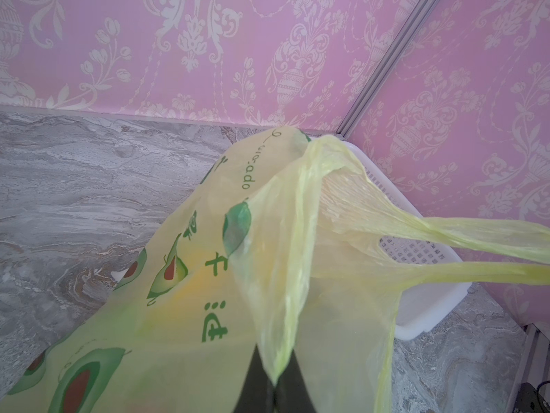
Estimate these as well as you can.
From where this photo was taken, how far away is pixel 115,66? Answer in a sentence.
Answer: Pixel 115,66 appears at a camera distance of 42.1 cm.
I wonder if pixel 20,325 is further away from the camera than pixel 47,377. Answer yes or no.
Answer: yes
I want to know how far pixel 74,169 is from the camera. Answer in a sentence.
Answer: The estimated depth of pixel 74,169 from the camera is 34.6 cm.
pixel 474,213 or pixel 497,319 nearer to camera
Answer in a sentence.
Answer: Comparing pixel 474,213 and pixel 497,319, the smaller distance from the camera belongs to pixel 497,319.
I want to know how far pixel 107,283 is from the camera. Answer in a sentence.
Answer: In this image, the depth of pixel 107,283 is roughly 27.1 cm.
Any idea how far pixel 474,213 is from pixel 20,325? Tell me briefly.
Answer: Straight-line distance, pixel 474,213 to pixel 20,325: 88.7 cm.
